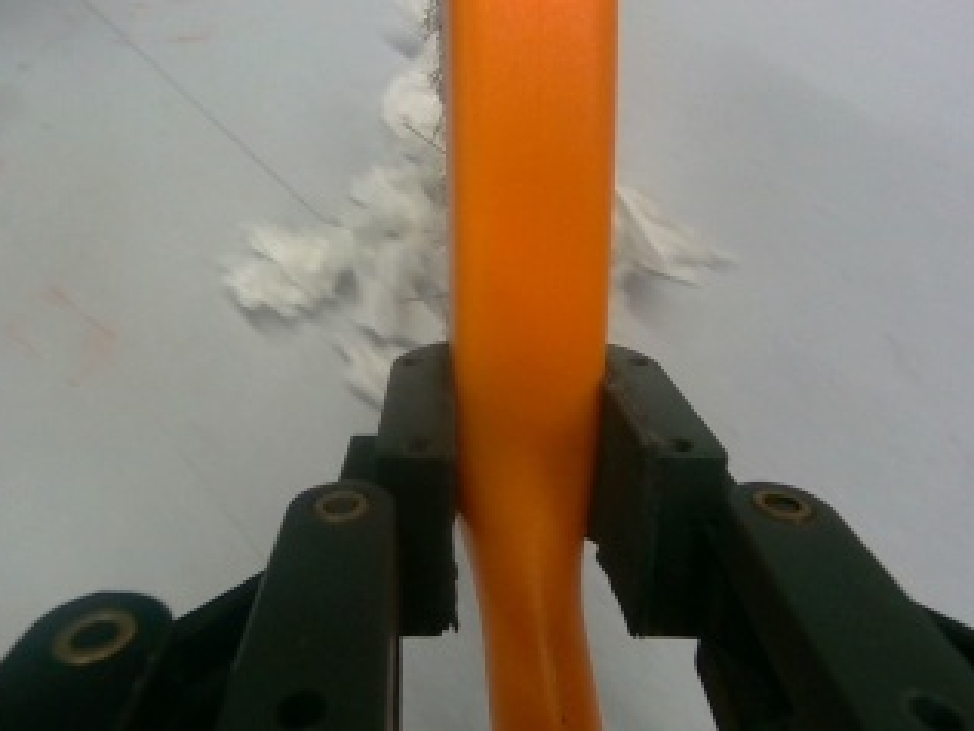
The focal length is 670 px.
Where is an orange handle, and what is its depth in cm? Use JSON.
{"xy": [530, 41], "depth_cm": 8.3}
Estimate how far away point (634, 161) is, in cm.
22.7
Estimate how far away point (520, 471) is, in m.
0.093
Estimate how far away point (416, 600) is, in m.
0.079
